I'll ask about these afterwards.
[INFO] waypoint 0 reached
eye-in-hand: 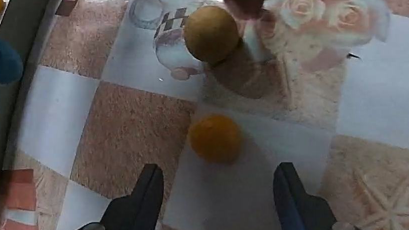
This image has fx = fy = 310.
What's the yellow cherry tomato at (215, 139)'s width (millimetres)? ~24 mm.
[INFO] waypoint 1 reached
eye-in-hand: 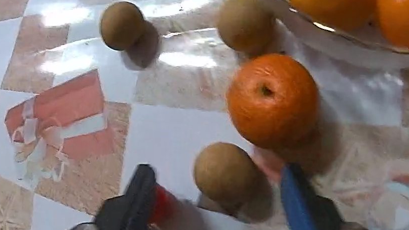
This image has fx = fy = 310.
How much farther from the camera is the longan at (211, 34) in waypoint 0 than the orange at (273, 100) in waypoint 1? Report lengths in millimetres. 27 mm.
